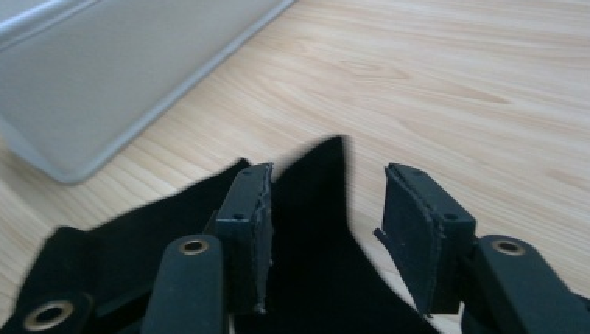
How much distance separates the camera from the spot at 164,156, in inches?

Around 9.6 inches.

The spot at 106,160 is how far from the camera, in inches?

Roughly 9.7 inches.

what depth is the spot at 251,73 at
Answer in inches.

Roughly 11.7 inches.

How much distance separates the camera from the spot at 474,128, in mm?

Depth: 217 millimetres.

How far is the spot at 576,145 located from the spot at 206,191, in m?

roughly 0.225 metres

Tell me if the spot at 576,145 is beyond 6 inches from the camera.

Yes.

